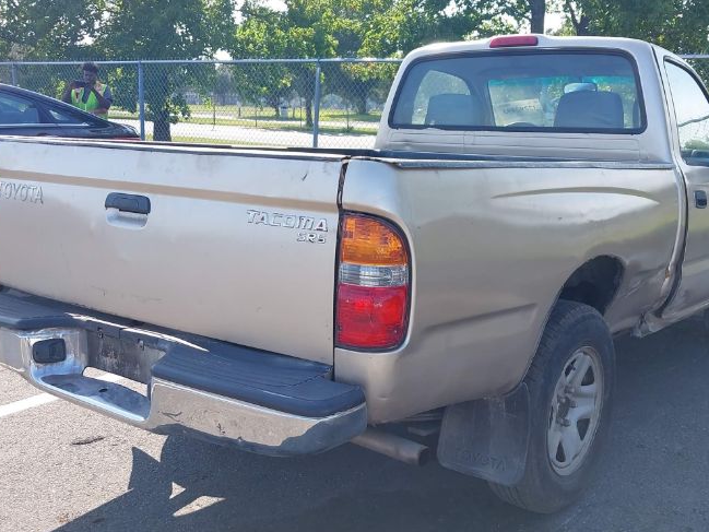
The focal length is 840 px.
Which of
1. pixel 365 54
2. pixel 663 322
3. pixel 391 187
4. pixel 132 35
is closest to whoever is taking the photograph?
pixel 391 187

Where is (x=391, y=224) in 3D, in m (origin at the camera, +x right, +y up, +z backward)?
(0.11, 0.12, -2.47)

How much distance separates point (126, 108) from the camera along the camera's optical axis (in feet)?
51.1

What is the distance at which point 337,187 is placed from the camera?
8.23 ft

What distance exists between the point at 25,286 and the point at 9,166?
51cm

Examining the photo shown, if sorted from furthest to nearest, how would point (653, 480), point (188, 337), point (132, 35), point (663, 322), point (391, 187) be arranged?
point (132, 35)
point (663, 322)
point (653, 480)
point (188, 337)
point (391, 187)

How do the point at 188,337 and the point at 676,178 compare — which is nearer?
the point at 188,337

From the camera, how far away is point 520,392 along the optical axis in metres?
3.06

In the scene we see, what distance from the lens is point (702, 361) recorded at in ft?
18.3

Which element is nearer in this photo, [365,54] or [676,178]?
[676,178]

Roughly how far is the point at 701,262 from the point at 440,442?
92.0 inches

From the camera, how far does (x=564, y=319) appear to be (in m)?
3.29

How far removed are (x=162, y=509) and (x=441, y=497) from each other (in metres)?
1.15

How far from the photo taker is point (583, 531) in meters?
3.31

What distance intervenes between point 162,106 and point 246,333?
12.2m

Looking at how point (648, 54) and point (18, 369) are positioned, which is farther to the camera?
point (648, 54)

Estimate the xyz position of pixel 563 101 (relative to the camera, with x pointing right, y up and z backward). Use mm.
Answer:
(1141, 902, -4561)

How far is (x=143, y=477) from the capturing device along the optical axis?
3745mm

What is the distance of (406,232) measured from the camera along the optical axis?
8.08 feet

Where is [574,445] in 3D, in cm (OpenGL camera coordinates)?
(92, -75, -350)

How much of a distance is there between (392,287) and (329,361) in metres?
0.32

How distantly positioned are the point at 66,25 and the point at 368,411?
21146mm

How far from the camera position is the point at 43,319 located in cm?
323
